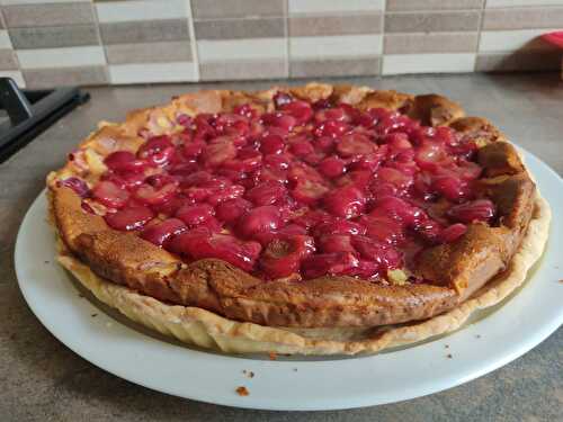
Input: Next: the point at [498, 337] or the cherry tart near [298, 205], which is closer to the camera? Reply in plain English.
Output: Pretty sure it's the point at [498, 337].
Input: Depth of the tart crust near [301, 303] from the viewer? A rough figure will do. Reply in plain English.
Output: It's roughly 388 mm from the lens.
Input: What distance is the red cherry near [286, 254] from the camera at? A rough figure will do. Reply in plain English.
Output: Depth: 433 mm.
